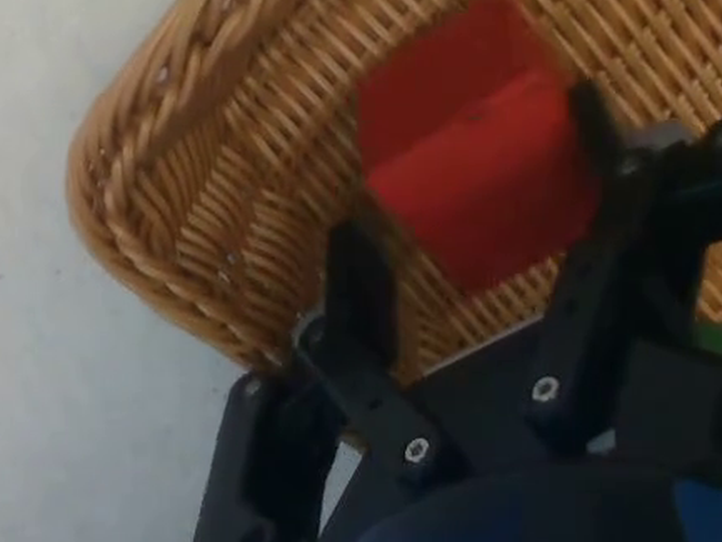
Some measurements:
Input: Find the wicker basket. Give the pixel, then the depth in meters.
Output: 177,157, 0.273 m
Input: How far are the point at 105,200 and the point at 160,207 from each other?
Output: Around 0.020 m, point to point.
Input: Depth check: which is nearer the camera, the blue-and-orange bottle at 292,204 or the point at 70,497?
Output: This photo doesn't show any blue-and-orange bottle.
Input: Check whether the distance from the camera to the point at 275,92 exceeds 0.7 m. Write 1 for yes and 0 for no.
Output: 0
